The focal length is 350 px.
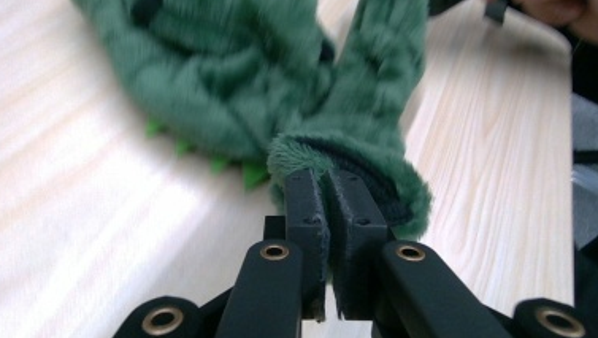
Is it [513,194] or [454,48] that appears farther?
[454,48]

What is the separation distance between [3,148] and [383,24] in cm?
21.0

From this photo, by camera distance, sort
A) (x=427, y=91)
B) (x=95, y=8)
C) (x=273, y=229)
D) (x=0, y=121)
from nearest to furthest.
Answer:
(x=273, y=229), (x=0, y=121), (x=95, y=8), (x=427, y=91)

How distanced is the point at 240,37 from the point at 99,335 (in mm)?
157

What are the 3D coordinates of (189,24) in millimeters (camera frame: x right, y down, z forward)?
(-60, -79, 188)

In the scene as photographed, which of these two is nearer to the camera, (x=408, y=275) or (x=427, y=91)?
(x=408, y=275)

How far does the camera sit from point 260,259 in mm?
69

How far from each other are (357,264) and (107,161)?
146 millimetres

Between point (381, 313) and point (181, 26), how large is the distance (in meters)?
0.178

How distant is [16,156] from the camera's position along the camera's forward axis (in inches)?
6.36

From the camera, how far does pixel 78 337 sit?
0.129 meters

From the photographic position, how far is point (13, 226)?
5.70 inches

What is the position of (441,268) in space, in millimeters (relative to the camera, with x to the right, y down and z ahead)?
(28, 20, 67)

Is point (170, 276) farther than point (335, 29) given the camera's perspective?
No

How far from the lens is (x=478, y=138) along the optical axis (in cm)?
24.6

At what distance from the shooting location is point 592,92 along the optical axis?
105.1 centimetres

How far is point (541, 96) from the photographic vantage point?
0.962ft

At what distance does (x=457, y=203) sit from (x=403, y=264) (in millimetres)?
159

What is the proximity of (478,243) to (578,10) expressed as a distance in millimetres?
207

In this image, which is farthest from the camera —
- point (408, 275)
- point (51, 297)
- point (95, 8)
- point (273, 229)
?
point (95, 8)

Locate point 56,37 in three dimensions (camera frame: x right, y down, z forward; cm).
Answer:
(-14.9, -8.1, 20.8)

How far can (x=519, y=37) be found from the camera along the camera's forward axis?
338mm

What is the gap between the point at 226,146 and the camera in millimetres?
175
